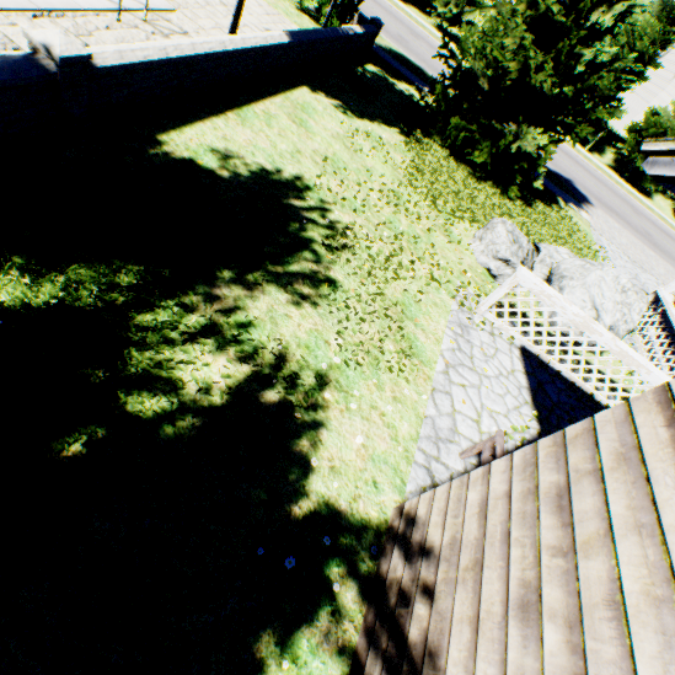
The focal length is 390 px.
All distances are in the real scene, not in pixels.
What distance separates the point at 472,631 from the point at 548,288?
5844 millimetres

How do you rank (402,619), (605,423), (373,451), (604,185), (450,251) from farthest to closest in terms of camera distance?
(604,185) > (450,251) > (373,451) > (402,619) > (605,423)

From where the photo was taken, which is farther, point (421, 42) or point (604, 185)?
point (604, 185)

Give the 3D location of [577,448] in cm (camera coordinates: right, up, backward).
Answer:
(153, -70, -253)

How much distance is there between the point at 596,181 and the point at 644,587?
2665cm

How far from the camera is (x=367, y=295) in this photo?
603 centimetres

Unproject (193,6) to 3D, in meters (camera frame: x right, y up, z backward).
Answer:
(-3.39, 7.81, -9.08)

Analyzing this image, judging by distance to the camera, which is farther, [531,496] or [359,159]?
[359,159]

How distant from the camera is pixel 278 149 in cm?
724

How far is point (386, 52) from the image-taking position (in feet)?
50.4

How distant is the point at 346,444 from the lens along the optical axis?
435 cm

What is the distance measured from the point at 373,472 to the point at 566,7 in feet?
39.3

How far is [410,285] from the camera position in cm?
676

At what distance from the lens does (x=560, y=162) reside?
65.7 feet

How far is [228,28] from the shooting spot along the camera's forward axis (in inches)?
367

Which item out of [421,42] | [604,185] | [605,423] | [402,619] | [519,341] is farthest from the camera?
[604,185]

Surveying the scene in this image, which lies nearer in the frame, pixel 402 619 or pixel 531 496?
pixel 531 496

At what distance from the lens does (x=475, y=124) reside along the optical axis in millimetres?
11336

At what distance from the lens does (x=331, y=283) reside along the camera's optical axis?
19.0ft

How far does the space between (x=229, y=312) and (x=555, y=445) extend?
11.4ft

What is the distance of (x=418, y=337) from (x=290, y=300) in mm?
2114

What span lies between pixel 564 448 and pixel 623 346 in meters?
5.60

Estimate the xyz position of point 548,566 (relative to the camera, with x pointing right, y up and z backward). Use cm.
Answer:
(117, -126, -221)
